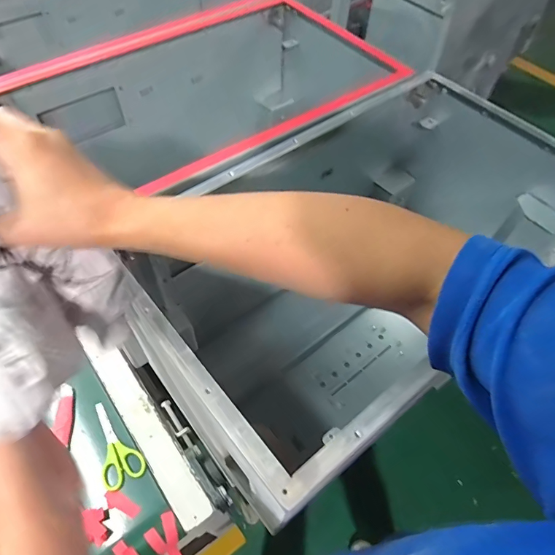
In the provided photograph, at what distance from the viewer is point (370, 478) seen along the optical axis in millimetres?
1122

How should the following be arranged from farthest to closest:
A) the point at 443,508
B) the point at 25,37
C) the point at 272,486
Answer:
the point at 443,508 → the point at 25,37 → the point at 272,486

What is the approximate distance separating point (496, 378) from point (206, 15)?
755mm

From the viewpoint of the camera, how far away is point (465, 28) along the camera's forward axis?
0.919 m

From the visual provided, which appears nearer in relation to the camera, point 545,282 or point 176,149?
point 545,282

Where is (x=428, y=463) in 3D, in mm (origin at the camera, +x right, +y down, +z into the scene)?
(391, 486, 1028)

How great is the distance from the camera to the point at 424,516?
104.5 cm

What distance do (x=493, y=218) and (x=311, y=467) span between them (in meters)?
0.553

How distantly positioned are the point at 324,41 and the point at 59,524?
29.47 inches

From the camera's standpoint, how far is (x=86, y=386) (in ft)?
2.029

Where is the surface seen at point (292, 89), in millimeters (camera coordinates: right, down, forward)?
(30, -373, 846)

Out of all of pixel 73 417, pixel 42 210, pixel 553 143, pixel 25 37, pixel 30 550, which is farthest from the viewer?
pixel 25 37

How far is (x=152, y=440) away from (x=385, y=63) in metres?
0.651

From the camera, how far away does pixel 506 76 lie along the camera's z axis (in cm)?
234.3

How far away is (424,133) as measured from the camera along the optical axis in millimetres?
669

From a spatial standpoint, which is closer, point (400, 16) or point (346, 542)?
point (400, 16)

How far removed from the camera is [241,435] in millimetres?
293

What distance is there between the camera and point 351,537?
110.3cm

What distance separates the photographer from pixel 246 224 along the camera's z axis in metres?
0.253

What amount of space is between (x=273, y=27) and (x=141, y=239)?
0.673 m

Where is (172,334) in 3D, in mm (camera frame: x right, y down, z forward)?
(-90, 50, 342)

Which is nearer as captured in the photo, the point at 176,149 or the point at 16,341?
the point at 16,341

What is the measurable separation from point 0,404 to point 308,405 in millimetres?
479
